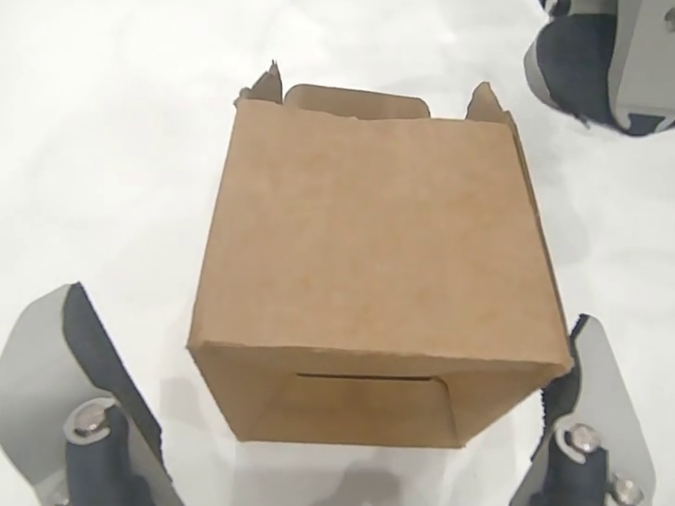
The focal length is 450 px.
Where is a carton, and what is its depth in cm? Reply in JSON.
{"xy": [371, 264], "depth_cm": 9.6}
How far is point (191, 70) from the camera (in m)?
0.265
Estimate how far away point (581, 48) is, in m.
0.136
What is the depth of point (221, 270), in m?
0.094
